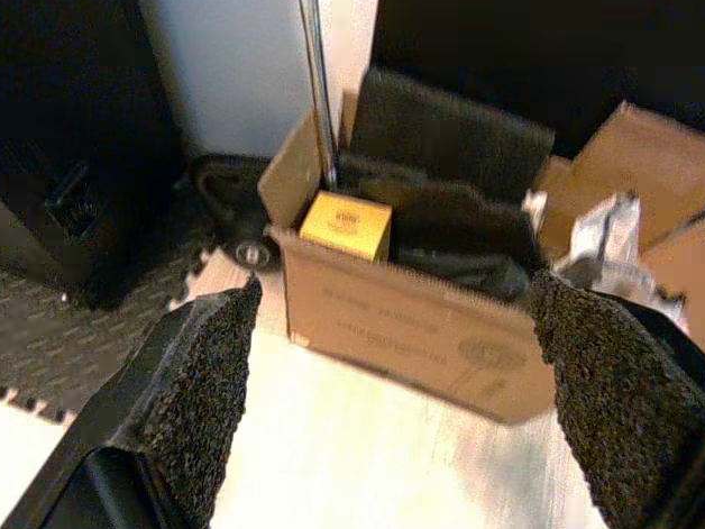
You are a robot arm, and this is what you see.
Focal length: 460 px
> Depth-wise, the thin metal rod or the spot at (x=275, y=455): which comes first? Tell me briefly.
Should be the thin metal rod.
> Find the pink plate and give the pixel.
I don't see any pink plate in this image.
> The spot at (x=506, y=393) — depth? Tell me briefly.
Somewhere near 69 centimetres.
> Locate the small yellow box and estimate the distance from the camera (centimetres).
(x=345, y=225), 61 centimetres
